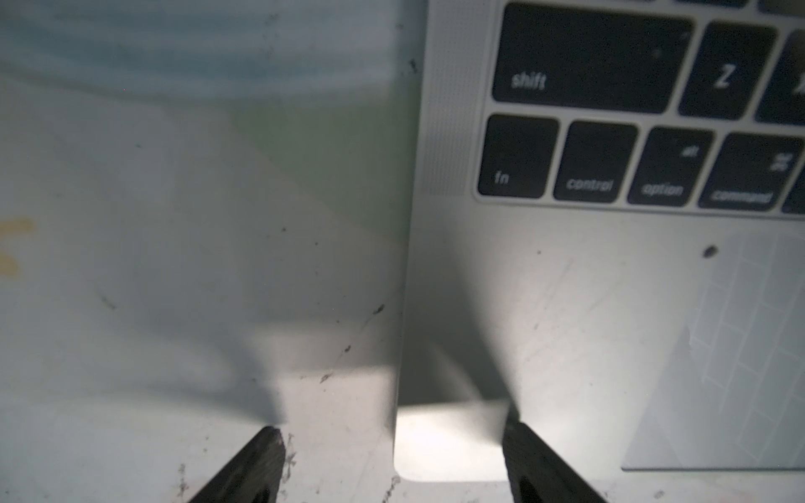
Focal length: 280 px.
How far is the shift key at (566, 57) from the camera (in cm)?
6.0
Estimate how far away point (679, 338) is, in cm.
8.6
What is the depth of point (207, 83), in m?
0.064
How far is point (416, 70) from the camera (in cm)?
6.4
